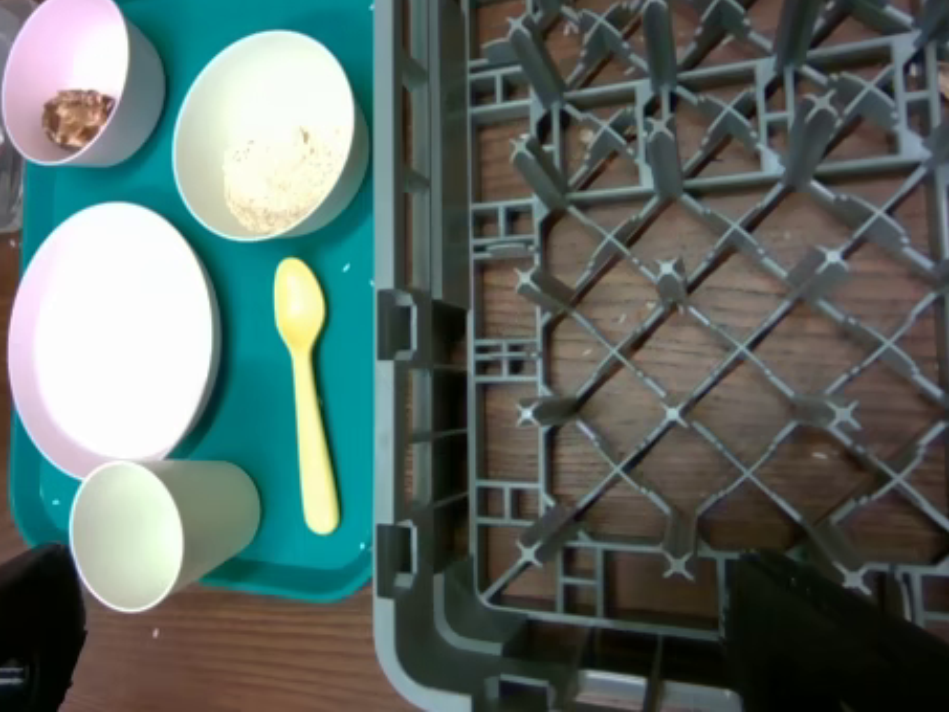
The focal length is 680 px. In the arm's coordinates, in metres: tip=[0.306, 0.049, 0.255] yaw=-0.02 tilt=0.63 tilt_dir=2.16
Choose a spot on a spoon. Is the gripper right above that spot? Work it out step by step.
Spoon: at (298, 300)
Going straight down, the gripper lands at: (604, 444)
Gap right in the picture: about -0.173 m
Gap up in the picture: about 0.076 m
Picture right, in the arm's axes = (cos(yaw), sin(yaw)) = (cos(-0.02), sin(-0.02)) = (1.000, -0.020)
Picture up, in the arm's axes = (-sin(yaw), cos(yaw)) = (0.020, 1.000)
Move = gap right * picture right + gap up * picture up = -0.173 * (1.000, -0.020) + 0.076 * (0.020, 1.000) = (-0.171, 0.079) m
Goal = tip + move = (0.306, 0.049) + (-0.171, 0.079) = (0.135, 0.128) m
Distance to move = sqrt((-0.171)^2 + 0.079^2) = 0.188 m
Lined up (within 0.02 m)? 0.188 >= 0.02, so no
